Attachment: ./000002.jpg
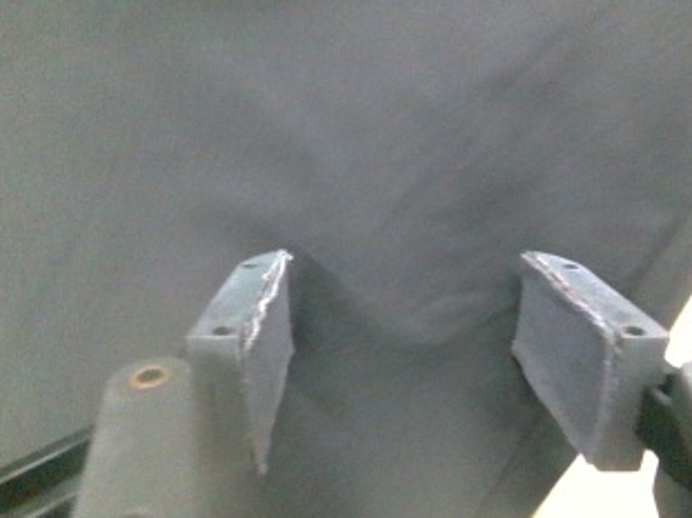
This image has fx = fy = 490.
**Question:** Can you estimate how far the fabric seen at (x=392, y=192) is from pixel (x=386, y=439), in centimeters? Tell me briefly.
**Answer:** About 7.6 centimetres.

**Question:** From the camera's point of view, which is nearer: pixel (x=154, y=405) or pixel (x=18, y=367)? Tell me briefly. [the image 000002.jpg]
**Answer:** Going with pixel (x=154, y=405).

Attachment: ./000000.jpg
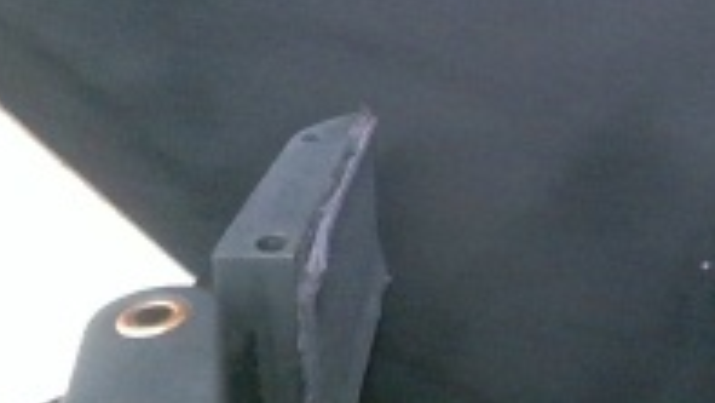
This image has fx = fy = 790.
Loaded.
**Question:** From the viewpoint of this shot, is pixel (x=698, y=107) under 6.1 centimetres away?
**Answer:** no

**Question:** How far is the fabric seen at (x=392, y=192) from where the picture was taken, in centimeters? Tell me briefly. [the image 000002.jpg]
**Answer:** It's about 15.8 centimetres away.

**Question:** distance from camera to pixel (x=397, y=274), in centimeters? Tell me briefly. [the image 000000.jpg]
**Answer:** Maybe 12.9 centimetres.

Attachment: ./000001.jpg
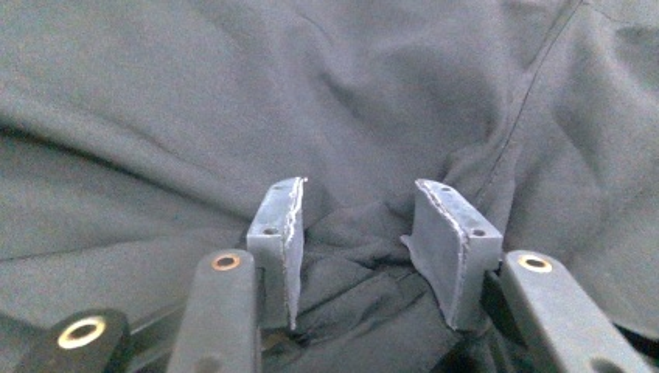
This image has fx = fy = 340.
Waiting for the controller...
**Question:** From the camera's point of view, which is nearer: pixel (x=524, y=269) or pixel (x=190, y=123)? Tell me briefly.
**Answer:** Pixel (x=524, y=269) is in front.

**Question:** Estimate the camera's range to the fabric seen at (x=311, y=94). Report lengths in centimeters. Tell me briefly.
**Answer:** The depth is 16.9 centimetres.

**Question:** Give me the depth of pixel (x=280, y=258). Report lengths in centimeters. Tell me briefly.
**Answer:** About 7.5 centimetres.

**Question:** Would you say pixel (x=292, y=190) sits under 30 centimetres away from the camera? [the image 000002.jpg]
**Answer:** yes

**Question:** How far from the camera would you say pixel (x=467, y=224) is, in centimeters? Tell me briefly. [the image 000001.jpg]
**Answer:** Close to 8.0 centimetres.

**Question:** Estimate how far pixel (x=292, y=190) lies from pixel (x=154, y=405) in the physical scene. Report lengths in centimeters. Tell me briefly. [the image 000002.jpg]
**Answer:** Best guess: 10.7 centimetres.

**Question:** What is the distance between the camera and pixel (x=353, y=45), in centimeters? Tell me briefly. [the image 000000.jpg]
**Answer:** Approximately 15.4 centimetres.

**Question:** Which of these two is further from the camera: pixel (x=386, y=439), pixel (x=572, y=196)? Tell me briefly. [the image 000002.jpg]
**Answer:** Pixel (x=572, y=196), by depth.

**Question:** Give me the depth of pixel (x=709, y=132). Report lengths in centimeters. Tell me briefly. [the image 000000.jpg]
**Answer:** I'd say 14.4 centimetres.

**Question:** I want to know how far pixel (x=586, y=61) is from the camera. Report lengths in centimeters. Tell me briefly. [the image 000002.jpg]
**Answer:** Around 16.4 centimetres.

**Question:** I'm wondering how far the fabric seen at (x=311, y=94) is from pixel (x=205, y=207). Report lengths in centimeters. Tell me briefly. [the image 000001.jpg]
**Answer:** I get 7.6 centimetres.

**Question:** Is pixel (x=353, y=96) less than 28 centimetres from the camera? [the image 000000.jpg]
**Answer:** yes

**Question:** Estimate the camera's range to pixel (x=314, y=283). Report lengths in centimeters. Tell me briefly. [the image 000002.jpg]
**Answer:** 15.2 centimetres.

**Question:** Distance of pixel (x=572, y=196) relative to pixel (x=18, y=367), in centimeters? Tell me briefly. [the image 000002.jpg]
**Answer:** Somewhere around 19.3 centimetres.

